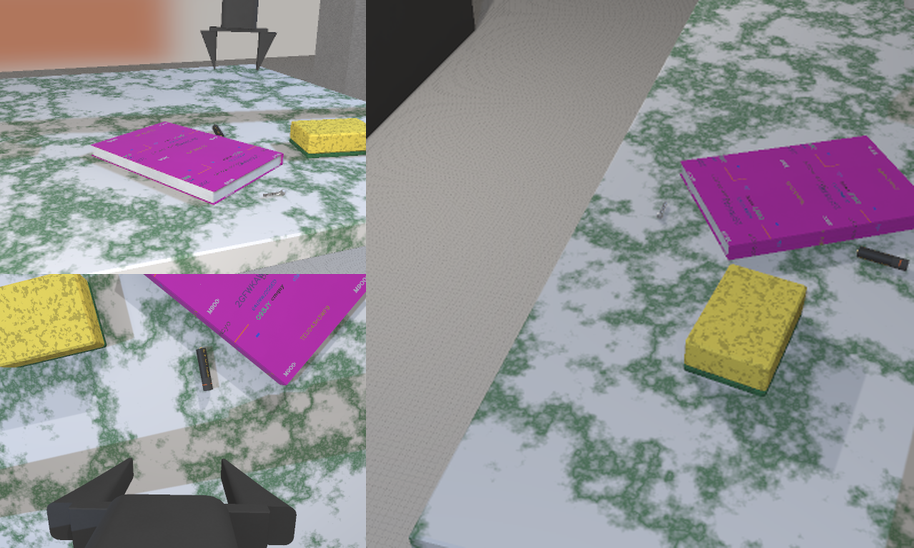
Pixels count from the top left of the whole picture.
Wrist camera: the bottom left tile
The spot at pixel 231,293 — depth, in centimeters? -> 21.0 centimeters
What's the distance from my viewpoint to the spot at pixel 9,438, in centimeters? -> 25.4 centimeters
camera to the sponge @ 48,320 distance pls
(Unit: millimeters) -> 199 millimeters
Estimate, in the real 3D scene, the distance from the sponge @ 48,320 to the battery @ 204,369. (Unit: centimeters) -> 15.2 centimeters
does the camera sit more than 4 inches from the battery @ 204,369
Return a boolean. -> true
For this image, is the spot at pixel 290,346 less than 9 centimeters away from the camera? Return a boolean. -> false
